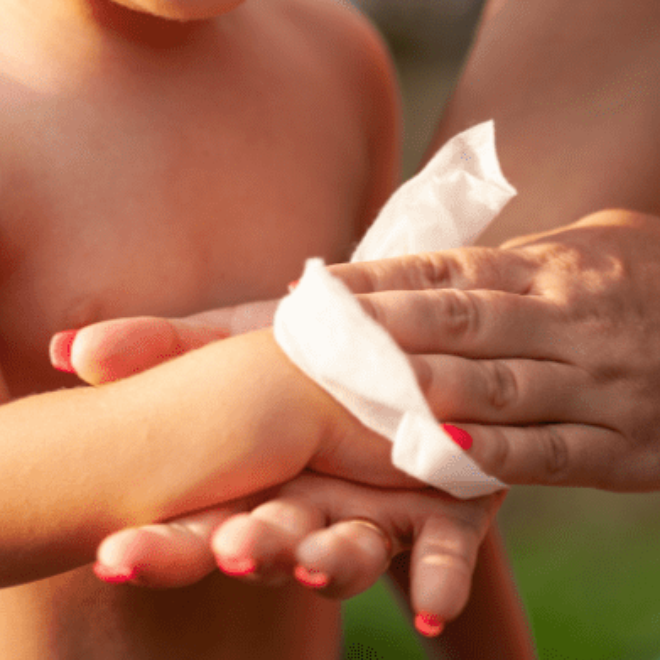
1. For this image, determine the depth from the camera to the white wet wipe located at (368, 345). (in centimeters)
56.2 centimeters.
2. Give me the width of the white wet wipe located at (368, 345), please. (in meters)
0.130 meters.
